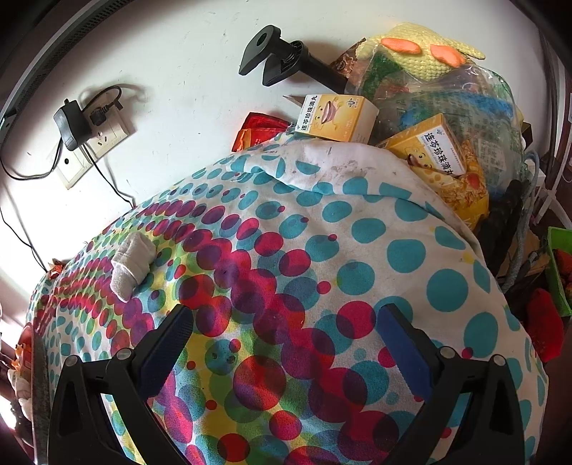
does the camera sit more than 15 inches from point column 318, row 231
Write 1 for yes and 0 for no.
0
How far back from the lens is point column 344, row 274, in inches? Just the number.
5.5
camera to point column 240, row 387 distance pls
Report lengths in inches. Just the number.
4.2
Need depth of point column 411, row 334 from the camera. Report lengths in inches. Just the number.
3.0
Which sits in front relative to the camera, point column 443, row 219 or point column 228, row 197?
point column 443, row 219
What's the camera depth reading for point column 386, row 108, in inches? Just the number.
8.3
